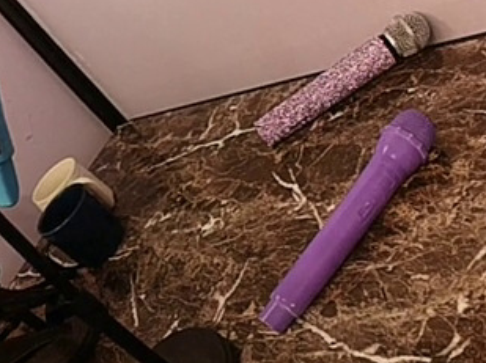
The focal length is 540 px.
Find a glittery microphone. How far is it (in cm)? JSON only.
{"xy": [406, 35], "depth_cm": 57.6}
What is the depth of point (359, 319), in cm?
39.3
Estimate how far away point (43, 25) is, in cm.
97.1
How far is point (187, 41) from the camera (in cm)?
82.0
